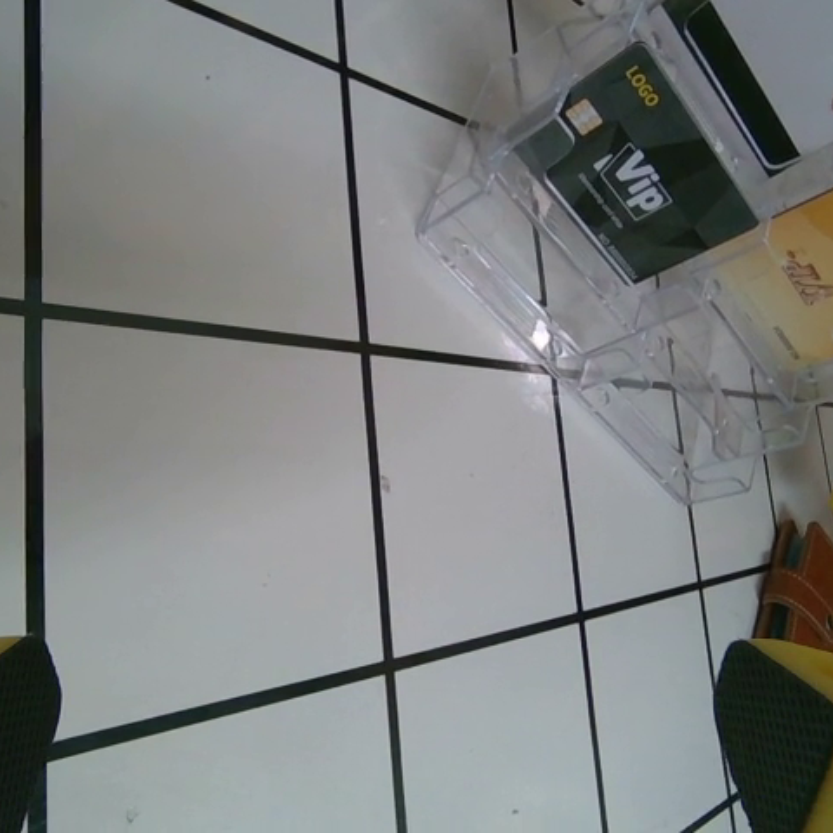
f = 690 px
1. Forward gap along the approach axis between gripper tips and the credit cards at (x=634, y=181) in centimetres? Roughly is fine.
About 20 cm
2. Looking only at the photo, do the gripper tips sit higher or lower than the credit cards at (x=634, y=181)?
Lower
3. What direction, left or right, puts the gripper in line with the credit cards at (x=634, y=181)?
Right
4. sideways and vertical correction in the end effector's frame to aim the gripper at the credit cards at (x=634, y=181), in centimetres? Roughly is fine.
Right by 9 cm, up by 4 cm
